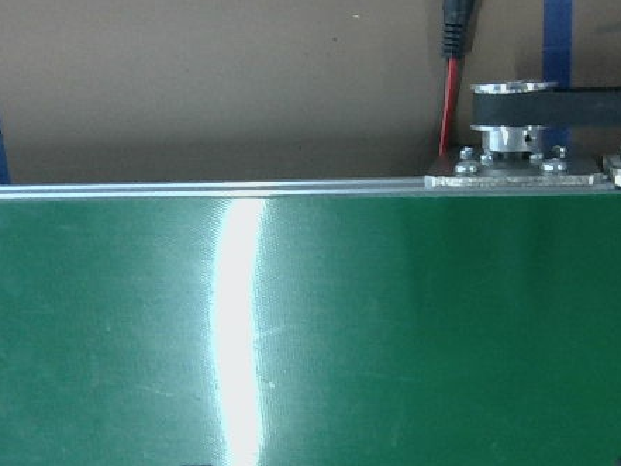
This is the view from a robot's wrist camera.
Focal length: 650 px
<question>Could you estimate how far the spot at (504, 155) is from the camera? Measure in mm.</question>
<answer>206</answer>
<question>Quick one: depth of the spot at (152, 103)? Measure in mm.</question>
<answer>281</answer>
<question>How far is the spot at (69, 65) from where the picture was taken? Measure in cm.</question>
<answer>28.8</answer>
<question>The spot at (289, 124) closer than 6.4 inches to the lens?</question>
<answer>No</answer>
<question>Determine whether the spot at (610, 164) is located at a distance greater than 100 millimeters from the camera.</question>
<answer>Yes</answer>
